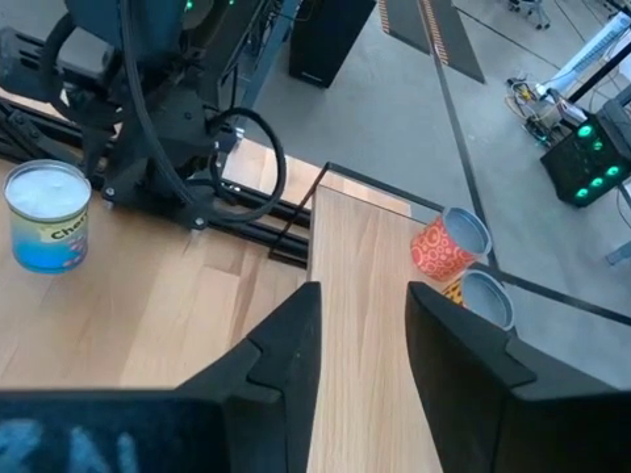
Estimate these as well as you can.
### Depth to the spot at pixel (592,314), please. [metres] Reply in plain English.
It's 2.52 m away.

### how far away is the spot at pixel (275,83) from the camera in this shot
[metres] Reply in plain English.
Maybe 2.47 m.

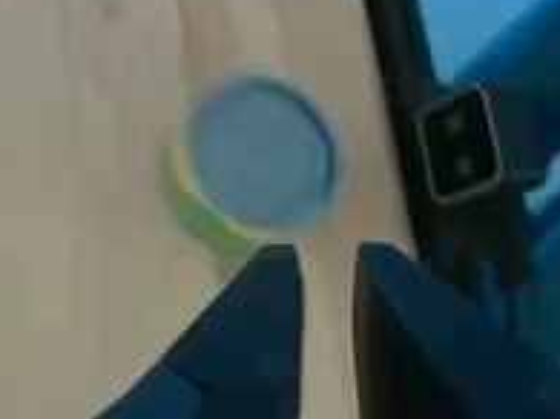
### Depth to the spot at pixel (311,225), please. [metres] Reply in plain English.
It's 0.36 m away.

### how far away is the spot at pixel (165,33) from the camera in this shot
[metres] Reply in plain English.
Maybe 0.39 m.

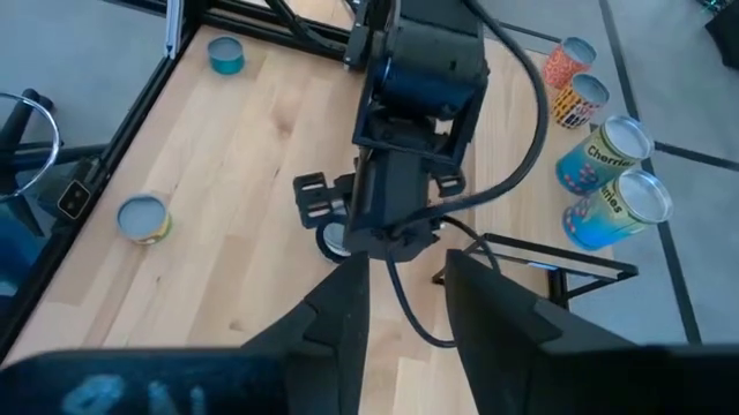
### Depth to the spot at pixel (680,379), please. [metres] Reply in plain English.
It's 0.03 m away.

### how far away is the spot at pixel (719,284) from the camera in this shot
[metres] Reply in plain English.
Maybe 1.82 m.

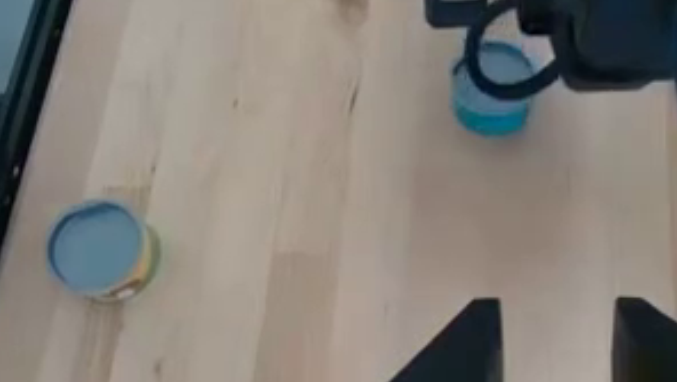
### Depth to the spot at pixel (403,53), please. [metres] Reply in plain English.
It's 0.58 m away.

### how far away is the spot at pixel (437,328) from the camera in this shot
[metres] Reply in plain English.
Maybe 0.50 m.

